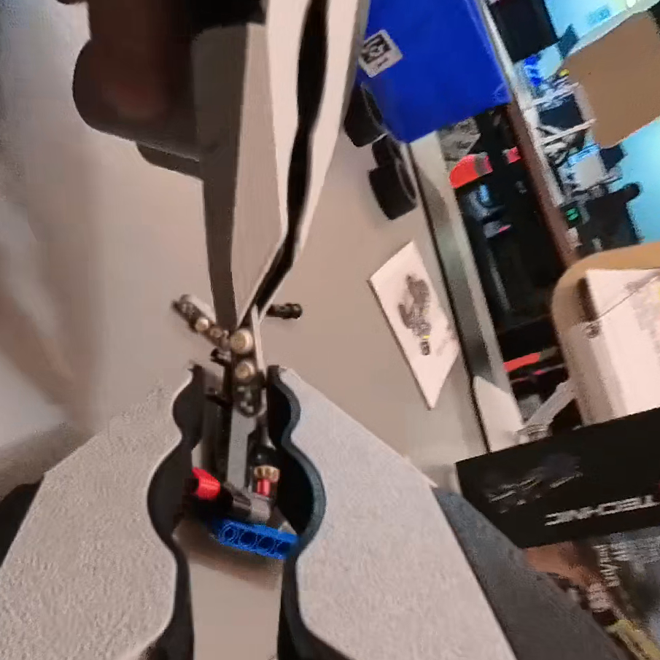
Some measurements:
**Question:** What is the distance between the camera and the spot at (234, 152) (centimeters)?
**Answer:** 13.3 cm.

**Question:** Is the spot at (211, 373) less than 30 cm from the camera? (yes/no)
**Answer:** Yes.

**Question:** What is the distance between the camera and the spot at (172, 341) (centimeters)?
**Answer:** 20.6 cm.

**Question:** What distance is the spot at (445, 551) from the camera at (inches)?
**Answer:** 3.2 in.

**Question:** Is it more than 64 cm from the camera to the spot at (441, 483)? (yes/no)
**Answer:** No.

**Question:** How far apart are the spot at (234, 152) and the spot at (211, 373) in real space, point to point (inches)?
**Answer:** 4.1 in.

